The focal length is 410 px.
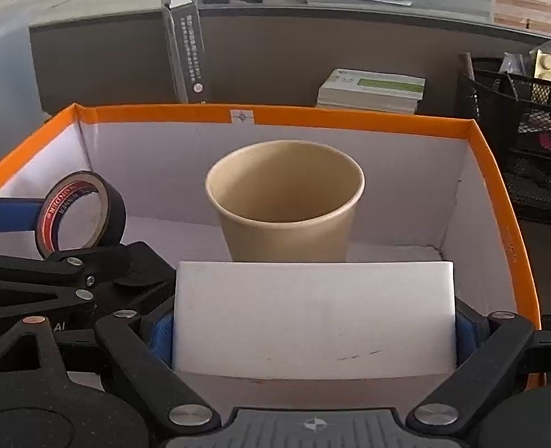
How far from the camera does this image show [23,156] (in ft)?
0.79

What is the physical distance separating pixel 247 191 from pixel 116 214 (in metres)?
0.07

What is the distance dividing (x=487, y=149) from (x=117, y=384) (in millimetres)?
193

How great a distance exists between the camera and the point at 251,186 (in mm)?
226

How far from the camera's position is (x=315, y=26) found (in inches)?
14.71

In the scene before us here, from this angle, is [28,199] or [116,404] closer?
[116,404]

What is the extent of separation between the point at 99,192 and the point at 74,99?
436 millimetres

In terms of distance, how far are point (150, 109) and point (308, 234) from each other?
0.514ft

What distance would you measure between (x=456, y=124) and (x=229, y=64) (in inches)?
11.25

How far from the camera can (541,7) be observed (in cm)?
28.0

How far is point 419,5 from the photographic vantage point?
1.078ft

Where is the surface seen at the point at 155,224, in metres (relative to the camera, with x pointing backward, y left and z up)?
(-0.321, 0.095, -0.001)

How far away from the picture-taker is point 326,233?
0.18 meters

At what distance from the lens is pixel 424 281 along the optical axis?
10.5 centimetres

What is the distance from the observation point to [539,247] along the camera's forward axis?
276mm

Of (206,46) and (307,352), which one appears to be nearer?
(307,352)

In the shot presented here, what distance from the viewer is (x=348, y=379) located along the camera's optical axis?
0.10 metres

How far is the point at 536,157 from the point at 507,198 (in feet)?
0.53

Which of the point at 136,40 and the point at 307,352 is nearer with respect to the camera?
the point at 307,352

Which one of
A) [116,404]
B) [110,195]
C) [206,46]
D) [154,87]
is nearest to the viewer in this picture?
[116,404]

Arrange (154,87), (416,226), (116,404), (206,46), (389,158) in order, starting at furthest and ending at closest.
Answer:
1. (154,87)
2. (206,46)
3. (416,226)
4. (389,158)
5. (116,404)

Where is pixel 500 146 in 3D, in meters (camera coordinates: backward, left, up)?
(-0.285, -0.172, 0.058)

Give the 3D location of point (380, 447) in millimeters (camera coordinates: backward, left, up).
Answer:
(-51, -14, -31)
